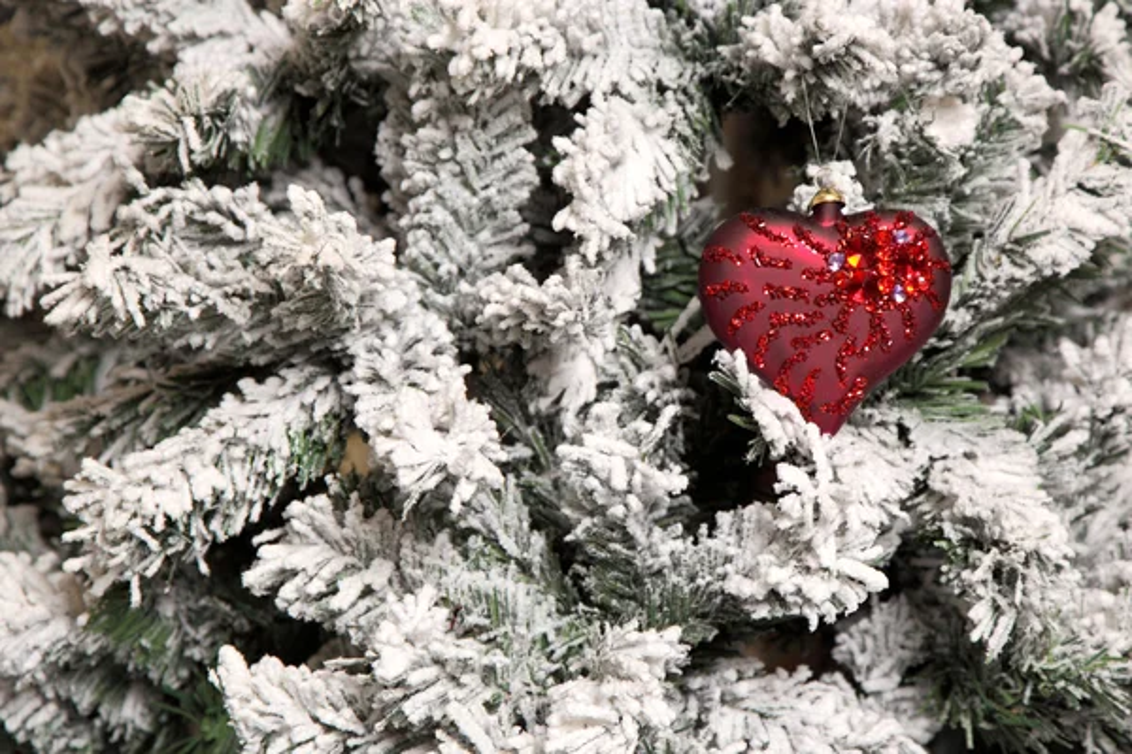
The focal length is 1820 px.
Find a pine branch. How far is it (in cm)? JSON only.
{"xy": [204, 479], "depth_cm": 59.0}
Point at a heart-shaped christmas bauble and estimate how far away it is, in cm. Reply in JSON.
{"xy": [825, 300], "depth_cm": 59.0}
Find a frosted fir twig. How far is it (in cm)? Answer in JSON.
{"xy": [229, 276], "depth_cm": 59.2}
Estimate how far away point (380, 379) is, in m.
0.59
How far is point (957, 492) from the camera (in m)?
0.60
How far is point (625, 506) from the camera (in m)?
0.57
